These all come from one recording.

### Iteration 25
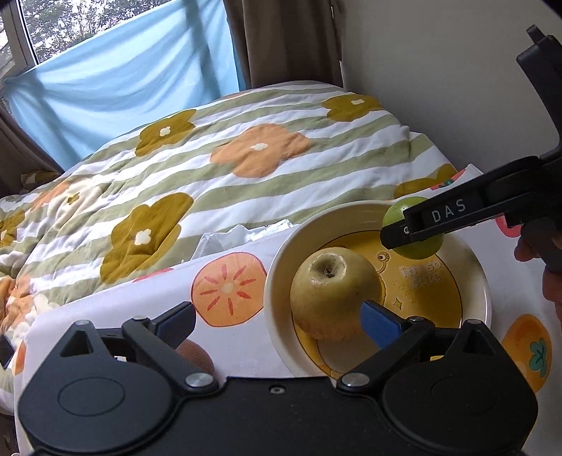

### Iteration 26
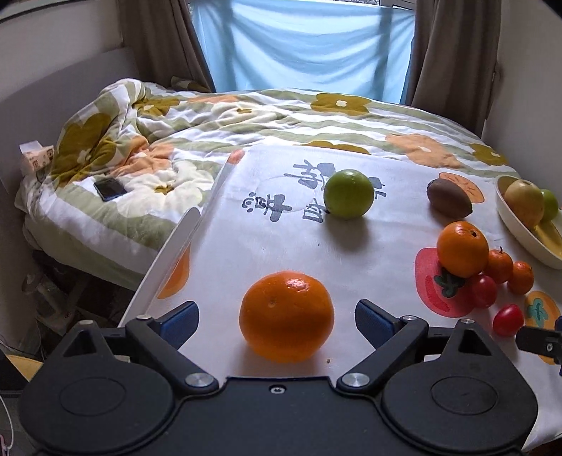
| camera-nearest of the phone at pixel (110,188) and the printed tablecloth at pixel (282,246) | printed tablecloth |
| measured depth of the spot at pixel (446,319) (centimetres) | 18.7 |
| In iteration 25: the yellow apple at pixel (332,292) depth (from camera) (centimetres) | 17.1 |
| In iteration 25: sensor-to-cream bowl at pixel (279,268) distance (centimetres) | 22.5 |
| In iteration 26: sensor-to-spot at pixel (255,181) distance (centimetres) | 32.6 |
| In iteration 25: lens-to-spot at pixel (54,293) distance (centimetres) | 51.8 |
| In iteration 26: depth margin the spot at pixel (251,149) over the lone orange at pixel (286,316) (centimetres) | 24.4 |
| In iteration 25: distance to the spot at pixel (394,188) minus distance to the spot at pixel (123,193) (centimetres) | -18.4 |
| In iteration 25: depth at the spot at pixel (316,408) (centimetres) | 5.0 |
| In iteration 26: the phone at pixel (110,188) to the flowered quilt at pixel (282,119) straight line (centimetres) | 68.0 |
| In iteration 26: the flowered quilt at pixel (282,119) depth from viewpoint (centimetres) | 99.0 |
